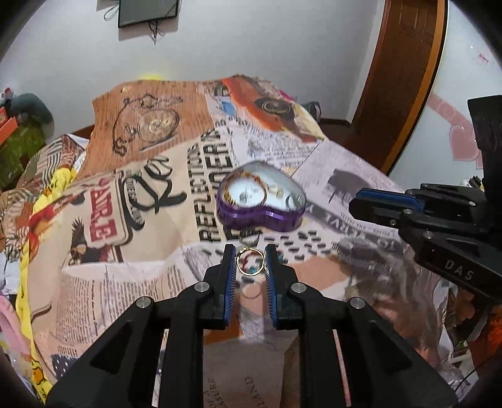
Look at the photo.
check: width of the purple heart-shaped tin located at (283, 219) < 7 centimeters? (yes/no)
no

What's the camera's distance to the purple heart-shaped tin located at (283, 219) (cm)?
20.3

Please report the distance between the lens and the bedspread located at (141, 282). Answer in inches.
6.3

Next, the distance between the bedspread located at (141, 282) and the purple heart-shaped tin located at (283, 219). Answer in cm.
16.4

